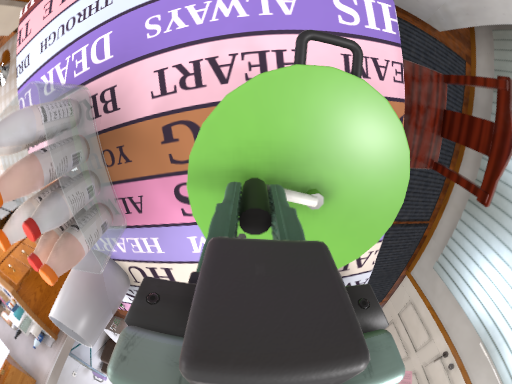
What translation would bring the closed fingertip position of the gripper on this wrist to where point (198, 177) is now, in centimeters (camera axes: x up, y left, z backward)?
(1.4, 5.4, -2.2)

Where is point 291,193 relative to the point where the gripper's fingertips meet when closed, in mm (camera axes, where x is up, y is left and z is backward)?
(-1, -33, -13)

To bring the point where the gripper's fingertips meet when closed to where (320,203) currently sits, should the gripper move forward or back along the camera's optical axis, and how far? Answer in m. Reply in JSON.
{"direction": "forward", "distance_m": 0.022}

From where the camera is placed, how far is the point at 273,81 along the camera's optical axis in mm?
154

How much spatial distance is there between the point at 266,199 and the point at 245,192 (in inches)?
0.71

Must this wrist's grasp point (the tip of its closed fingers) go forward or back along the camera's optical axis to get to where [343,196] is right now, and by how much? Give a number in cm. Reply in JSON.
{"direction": "forward", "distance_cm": 3.3}

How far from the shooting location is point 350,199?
20.3 centimetres

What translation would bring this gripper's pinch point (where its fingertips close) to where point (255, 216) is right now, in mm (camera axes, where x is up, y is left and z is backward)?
(-15, 0, 38)

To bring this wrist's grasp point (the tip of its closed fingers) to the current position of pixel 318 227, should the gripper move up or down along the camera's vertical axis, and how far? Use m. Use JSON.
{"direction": "down", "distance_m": 0.039}

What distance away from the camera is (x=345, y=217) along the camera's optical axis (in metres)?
0.21

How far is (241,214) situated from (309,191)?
8.9 centimetres

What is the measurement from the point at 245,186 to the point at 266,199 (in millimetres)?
26

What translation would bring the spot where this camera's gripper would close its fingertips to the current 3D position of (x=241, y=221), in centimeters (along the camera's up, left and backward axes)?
(-1.9, 0.9, 3.6)

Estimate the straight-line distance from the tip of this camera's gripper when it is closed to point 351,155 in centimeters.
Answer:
10.1

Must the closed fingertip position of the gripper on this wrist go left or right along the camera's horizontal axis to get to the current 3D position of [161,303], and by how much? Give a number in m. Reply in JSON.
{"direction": "left", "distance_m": 0.027}

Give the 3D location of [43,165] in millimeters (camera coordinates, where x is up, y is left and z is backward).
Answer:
(42, 339, -198)

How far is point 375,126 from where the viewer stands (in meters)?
0.17

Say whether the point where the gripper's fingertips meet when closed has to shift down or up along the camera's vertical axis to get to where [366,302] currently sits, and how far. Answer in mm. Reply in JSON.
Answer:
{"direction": "down", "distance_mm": 36}

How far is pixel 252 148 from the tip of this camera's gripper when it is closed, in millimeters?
40

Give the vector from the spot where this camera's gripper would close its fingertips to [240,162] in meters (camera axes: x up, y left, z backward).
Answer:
(0.027, 0.013, -0.016)
